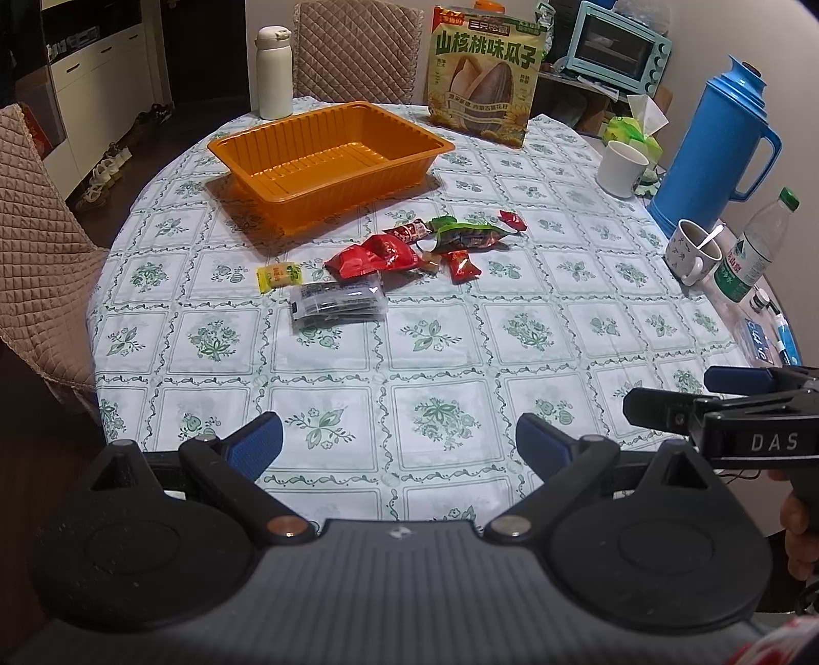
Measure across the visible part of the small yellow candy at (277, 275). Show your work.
Real span ~ 4.6 cm
Edge pixels: (257, 281), (301, 270)
Span in pixels = sqrt((301 - 257)**2 + (281 - 270)**2) = 45 px
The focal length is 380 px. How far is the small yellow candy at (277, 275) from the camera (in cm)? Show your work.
Distance from the camera = focal length * real span / span in pixels = 380 * 4.6 / 45 = 38.8 cm
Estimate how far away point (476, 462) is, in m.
0.279
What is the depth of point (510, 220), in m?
0.454
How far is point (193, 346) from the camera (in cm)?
31.4
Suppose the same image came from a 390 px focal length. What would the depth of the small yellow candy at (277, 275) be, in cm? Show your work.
Distance from the camera = focal length * real span / span in pixels = 390 * 4.6 / 45 = 39.9 cm
